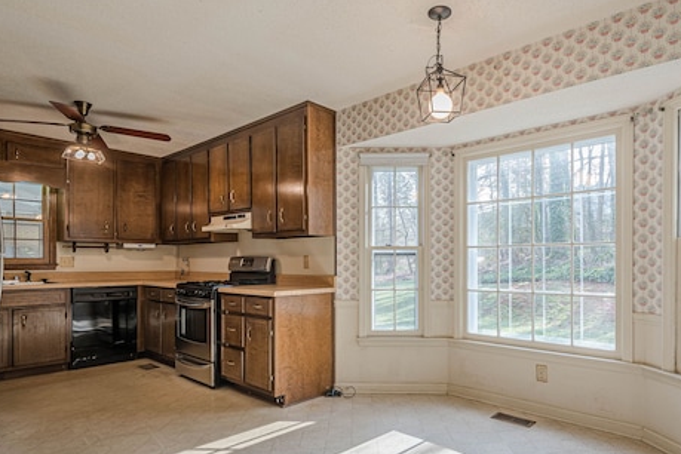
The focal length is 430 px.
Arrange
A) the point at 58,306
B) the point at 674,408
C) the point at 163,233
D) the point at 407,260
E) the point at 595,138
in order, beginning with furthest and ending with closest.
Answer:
the point at 163,233
the point at 58,306
the point at 407,260
the point at 595,138
the point at 674,408

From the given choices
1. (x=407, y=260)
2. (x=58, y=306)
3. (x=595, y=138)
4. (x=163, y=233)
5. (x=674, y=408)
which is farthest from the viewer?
(x=163, y=233)

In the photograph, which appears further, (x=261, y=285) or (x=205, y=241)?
(x=205, y=241)

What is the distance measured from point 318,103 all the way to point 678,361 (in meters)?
3.22

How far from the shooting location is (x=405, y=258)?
3.68 metres

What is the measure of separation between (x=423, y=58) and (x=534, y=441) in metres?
2.57

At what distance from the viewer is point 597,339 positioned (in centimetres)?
274

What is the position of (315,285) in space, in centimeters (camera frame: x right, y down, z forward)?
(-21, 55, 396)

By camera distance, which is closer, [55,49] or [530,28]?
[530,28]

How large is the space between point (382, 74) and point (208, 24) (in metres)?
1.16

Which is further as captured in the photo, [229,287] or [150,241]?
[150,241]

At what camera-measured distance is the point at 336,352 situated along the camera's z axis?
3713 millimetres

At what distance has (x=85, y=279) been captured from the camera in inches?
214

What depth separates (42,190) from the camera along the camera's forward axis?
5.21 meters

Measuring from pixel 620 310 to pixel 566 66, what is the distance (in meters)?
1.60

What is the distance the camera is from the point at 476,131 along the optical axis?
3.25 metres

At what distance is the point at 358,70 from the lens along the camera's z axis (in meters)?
3.13

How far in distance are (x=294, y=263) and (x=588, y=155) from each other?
2698 millimetres

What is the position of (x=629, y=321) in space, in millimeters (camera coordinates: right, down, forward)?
(1895, 615, 2566)

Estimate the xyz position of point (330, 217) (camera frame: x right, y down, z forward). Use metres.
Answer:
(-0.07, -0.07, 3.80)

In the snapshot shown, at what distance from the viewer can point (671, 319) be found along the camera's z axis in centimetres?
231

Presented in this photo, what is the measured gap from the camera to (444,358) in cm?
351

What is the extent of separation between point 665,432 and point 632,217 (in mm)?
1342
